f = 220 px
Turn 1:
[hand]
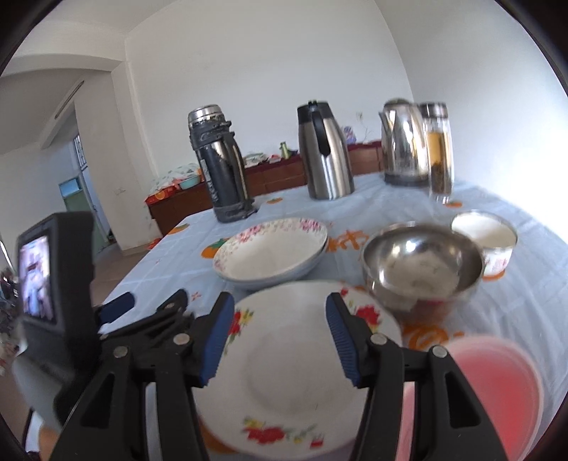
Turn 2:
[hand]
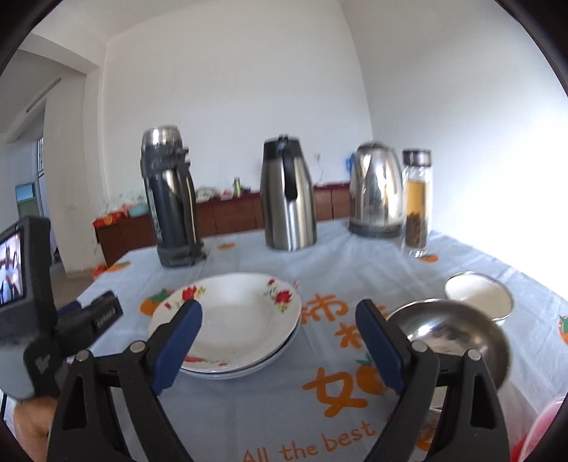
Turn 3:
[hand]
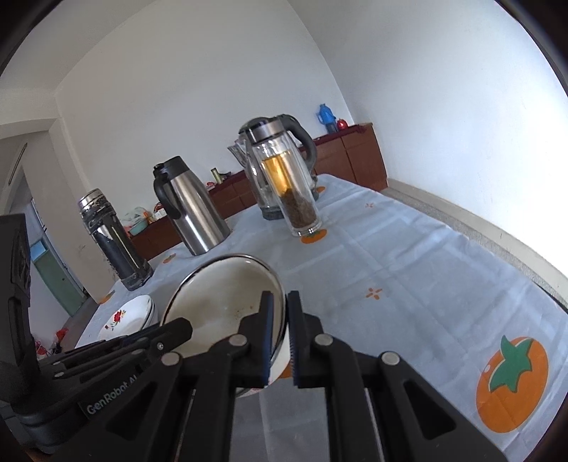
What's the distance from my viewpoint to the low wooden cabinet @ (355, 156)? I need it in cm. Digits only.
211.3
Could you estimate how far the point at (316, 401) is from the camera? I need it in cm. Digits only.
14.5
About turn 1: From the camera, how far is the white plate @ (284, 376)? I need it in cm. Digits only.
16.5
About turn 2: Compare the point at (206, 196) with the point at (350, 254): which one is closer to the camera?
point at (350, 254)
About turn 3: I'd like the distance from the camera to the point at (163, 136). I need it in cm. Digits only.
211.9
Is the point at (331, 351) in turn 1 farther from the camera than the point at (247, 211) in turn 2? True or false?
False.
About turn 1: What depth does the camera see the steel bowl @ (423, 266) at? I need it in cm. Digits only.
18.5
